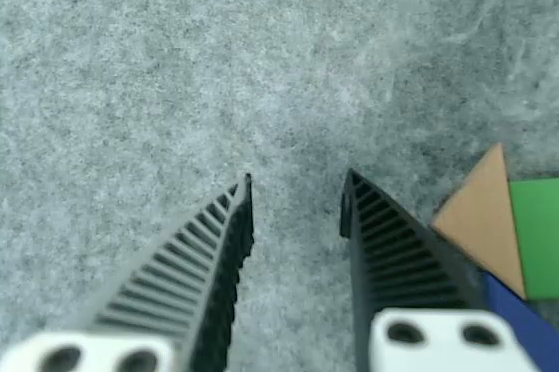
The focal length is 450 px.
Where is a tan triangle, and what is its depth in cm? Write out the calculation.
Position in the image: (475, 219)
Opposite edges: (438, 232), (513, 220)
Apparent span = √((513 − 438)² + (232 − 220)²) = 76 px
True span ≈ 2.3 cm
Depth = focal length × true span / apparent span = 450 × 2.3 / 76 = 13.6 cm
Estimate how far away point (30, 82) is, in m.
0.179
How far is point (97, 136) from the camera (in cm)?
17.2
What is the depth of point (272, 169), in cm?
16.2
